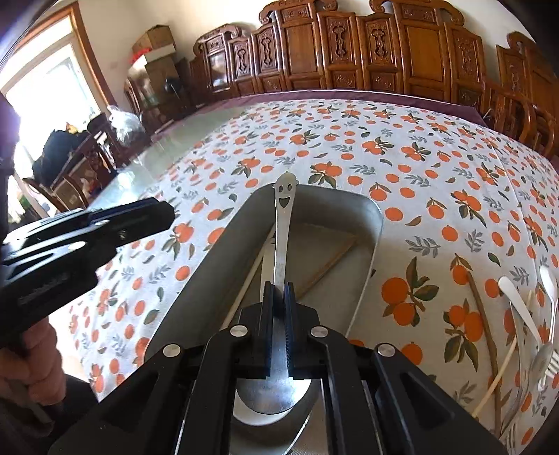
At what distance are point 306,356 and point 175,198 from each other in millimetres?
360

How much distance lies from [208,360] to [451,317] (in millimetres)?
188

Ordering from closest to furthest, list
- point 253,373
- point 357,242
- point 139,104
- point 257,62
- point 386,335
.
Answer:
1. point 253,373
2. point 386,335
3. point 357,242
4. point 257,62
5. point 139,104

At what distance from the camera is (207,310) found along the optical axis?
6.91 inches

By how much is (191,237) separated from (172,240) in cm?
3.6

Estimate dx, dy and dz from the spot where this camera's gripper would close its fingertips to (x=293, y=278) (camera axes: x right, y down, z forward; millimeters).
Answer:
(13, 2, 68)

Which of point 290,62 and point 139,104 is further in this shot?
point 139,104

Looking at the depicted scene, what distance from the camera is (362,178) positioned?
26.4 centimetres

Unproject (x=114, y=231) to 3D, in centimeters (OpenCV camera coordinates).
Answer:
(-8.5, -0.2, 8.8)

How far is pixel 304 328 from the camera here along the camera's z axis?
8.4cm

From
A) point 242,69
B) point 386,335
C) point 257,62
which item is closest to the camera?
point 386,335

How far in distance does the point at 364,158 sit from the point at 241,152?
9.22 inches

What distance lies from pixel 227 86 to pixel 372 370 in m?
1.789

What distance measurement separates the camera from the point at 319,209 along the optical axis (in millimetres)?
208

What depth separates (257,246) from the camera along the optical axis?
225mm

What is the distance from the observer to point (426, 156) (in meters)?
0.267

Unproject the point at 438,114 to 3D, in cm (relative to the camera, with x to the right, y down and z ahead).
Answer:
(40.4, -30.8, 36.4)

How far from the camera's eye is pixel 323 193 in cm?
19.0

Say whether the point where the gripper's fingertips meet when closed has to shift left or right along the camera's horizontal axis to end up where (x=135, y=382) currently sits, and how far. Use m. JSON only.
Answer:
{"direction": "left", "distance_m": 0.048}

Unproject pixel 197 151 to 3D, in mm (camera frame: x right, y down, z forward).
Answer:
(-199, -208, 474)

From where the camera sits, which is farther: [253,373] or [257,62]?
[257,62]

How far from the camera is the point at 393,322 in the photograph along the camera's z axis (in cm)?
14.7

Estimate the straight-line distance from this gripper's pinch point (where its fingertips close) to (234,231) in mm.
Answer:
84

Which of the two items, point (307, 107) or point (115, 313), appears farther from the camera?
point (307, 107)

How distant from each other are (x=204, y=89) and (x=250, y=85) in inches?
20.45

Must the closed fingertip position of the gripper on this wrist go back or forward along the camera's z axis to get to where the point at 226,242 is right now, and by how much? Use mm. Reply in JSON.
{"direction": "forward", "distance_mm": 55}

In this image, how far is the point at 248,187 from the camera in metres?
0.310
